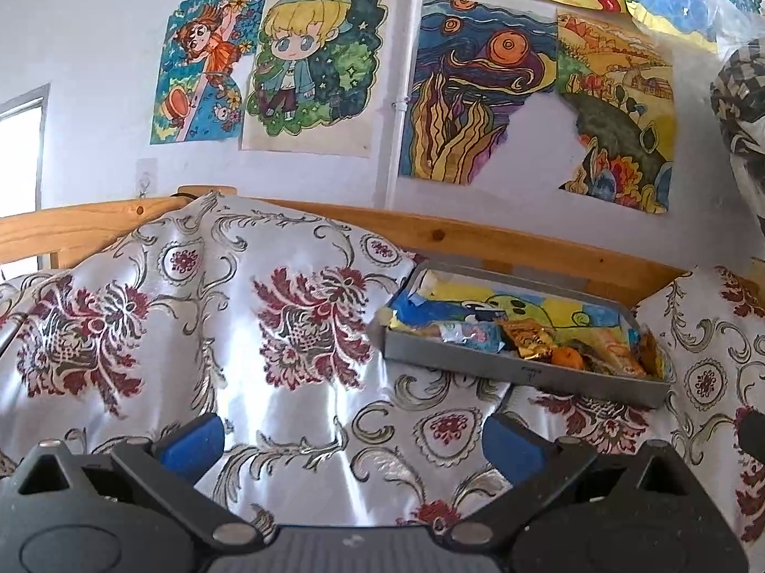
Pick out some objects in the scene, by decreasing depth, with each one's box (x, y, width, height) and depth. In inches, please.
colorful drawing: [392, 270, 238, 73], 24.1 in
colorful drawing: [557, 14, 119, 199], 21.2 in
clear blue plastic wrapper: [399, 321, 106, 33], 18.6 in
gold snack wrapper: [501, 319, 55, 42], 17.2 in
orange fruit: [551, 347, 35, 23], 15.8 in
gray shallow box: [384, 261, 286, 147], 14.4 in

